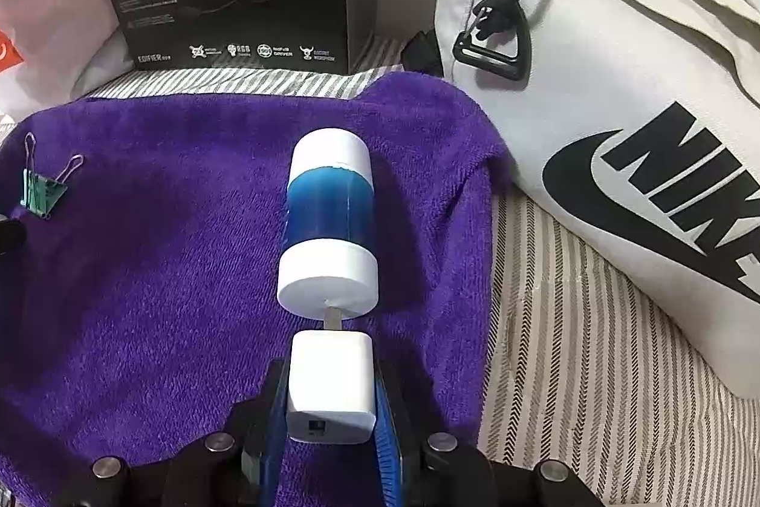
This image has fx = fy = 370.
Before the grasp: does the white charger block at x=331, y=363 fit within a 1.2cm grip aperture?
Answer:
No.
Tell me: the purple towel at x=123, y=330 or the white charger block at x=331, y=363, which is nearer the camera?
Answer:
The white charger block.
